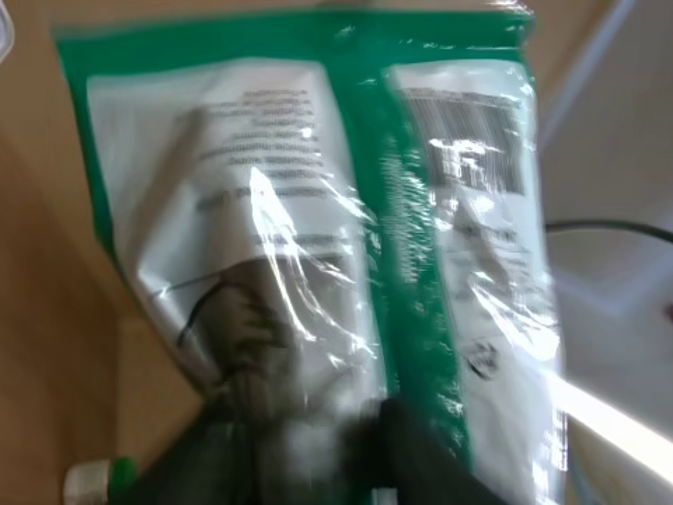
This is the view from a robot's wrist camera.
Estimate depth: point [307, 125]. 10.1 centimeters
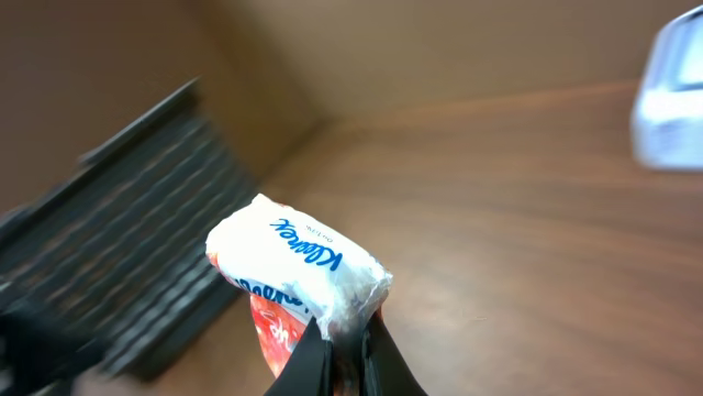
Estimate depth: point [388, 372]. 6.2 centimeters
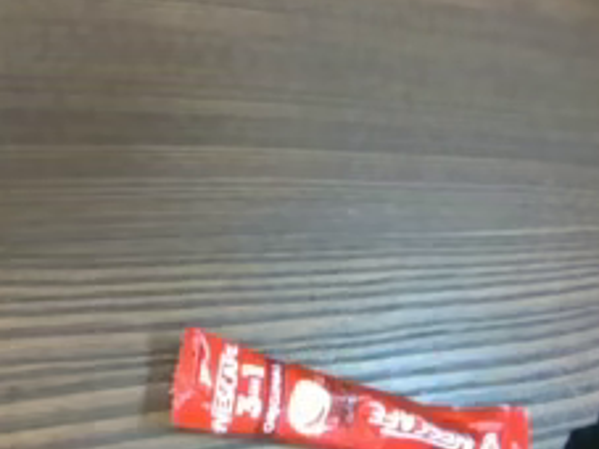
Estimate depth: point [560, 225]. 42.5 centimeters
